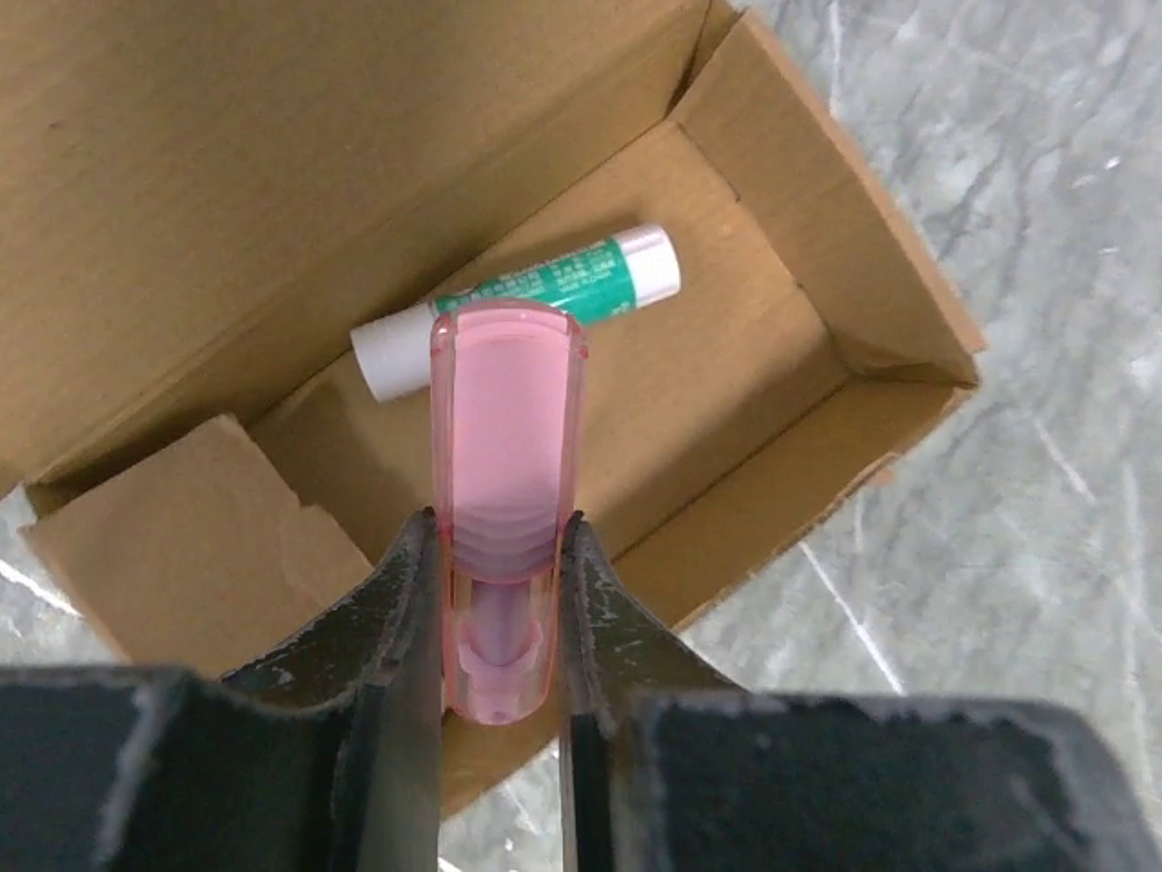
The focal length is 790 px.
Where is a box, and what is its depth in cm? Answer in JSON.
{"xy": [120, 191], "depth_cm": 12.9}
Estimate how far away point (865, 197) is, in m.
0.17
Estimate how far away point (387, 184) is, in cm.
15.3
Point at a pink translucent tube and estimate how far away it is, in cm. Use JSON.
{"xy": [505, 344], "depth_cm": 12.9}
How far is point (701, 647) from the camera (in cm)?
21.8
